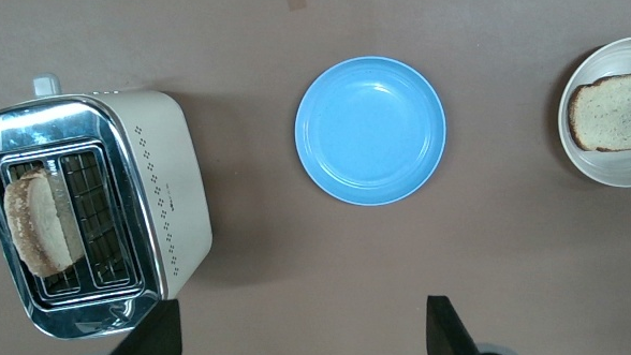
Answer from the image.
Which one is closer to the fingertips here, the blue plate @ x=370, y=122 or the toaster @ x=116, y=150?
The toaster
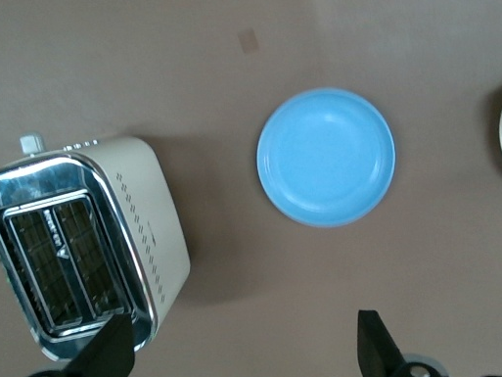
Which one is closer to the fingertips here, the toaster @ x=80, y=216 or the blue plate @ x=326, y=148?
The toaster
